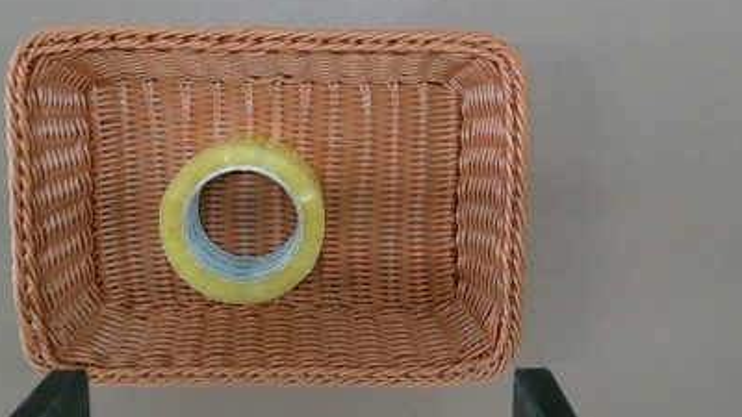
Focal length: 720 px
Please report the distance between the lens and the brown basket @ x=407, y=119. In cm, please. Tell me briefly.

The brown basket @ x=407, y=119 sits 53.1 centimetres from the camera.

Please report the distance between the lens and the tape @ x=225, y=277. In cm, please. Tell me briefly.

The tape @ x=225, y=277 sits 49.8 centimetres from the camera.

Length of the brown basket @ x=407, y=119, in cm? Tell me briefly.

The actual length of the brown basket @ x=407, y=119 is close to 32.5 centimetres.

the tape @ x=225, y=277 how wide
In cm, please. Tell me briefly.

Width-wise, the tape @ x=225, y=277 comes in at 11.0 centimetres.

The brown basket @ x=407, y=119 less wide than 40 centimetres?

yes

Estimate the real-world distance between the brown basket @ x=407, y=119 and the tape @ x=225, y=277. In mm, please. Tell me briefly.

As the crow flies, the brown basket @ x=407, y=119 to the tape @ x=225, y=277 is 172 millimetres.

